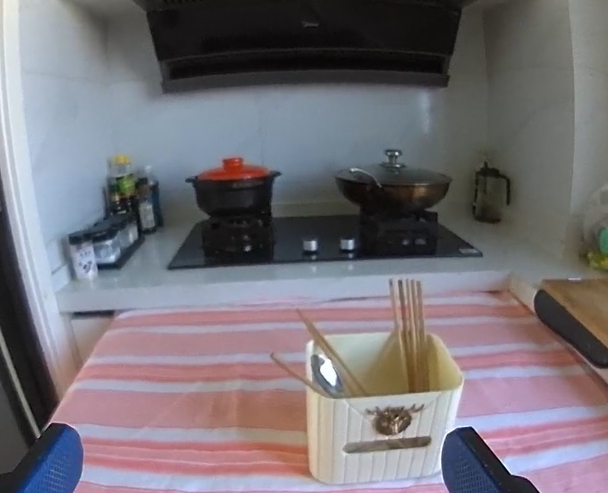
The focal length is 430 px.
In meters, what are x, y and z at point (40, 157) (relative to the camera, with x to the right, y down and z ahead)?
(-0.566, -0.215, 0.805)

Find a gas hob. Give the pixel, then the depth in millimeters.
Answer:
(323, 246), 1058 millimeters

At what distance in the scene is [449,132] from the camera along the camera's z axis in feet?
4.53

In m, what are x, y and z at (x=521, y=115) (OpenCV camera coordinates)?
(0.665, -0.418, 1.157)

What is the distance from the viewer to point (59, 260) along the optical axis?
0.87 m

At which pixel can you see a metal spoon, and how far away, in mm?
[325, 372], 485 mm

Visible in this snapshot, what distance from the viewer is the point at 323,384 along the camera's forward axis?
18.85 inches

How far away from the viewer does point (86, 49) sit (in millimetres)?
1035

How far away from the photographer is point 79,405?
542mm

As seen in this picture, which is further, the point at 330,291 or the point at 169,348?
the point at 330,291

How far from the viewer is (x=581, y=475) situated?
388mm

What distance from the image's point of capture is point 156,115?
1.29 metres

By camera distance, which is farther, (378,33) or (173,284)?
(378,33)

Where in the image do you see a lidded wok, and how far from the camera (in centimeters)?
(393, 184), 101.2 centimeters

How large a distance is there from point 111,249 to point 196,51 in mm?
611

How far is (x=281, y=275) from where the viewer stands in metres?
0.90

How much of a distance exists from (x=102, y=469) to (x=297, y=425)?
256 millimetres

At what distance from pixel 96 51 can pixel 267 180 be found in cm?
68.4

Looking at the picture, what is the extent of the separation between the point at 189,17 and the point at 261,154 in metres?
0.50

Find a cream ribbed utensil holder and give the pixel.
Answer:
(384, 430)

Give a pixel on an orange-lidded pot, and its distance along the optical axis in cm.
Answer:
(232, 188), 105.0 cm

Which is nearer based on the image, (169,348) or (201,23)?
(169,348)
